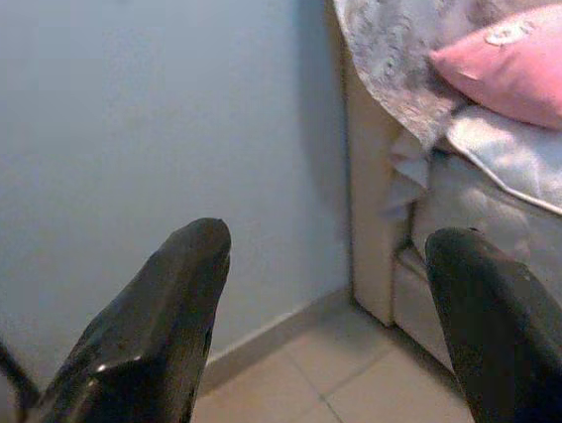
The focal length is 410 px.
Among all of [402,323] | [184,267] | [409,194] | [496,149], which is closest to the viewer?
[184,267]

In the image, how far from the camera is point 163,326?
64 mm

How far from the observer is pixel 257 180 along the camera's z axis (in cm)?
81.7

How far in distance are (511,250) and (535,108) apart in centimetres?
23.0

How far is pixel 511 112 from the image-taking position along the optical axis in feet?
2.049

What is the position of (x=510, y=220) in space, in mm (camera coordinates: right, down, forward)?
(373, 15, 639)

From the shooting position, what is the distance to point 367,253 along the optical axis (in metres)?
0.999

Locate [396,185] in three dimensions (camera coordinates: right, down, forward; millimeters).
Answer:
(228, -52, 783)

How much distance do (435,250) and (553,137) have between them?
64.7 cm

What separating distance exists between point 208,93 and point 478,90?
455mm

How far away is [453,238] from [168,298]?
0.061 m

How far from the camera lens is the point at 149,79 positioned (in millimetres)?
628

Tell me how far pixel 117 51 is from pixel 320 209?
0.530 metres

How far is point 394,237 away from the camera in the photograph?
35.10 inches

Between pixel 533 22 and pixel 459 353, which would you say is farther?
pixel 533 22

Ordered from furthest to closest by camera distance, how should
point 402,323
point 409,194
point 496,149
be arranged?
point 402,323
point 409,194
point 496,149

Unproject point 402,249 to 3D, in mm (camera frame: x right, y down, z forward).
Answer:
(278, 87, 914)

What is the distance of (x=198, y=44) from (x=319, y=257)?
57.6cm

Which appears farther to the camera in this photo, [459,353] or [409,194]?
[409,194]

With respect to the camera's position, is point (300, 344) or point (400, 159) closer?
point (400, 159)

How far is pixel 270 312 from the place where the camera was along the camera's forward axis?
0.999 meters

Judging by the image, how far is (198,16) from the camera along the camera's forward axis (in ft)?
2.038

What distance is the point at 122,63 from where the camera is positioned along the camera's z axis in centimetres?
59.9
